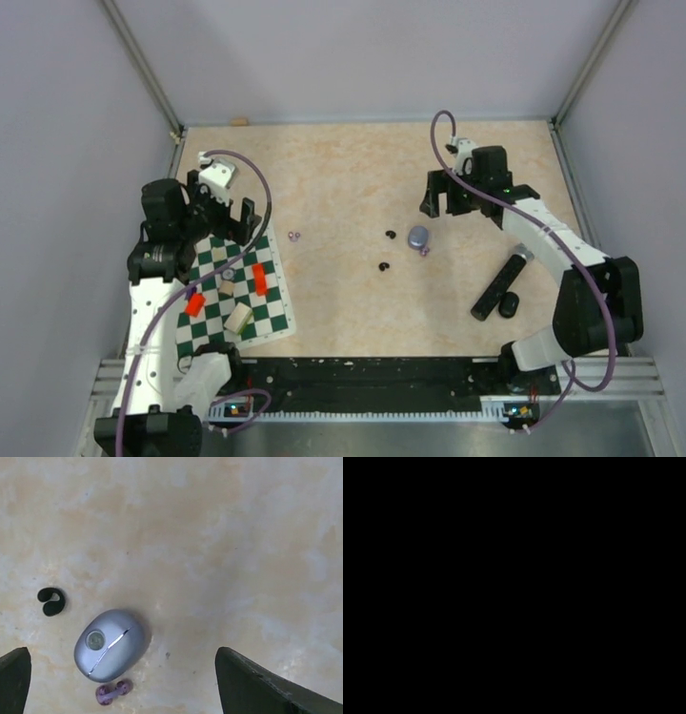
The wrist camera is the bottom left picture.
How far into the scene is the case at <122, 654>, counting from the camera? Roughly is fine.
About 27 centimetres
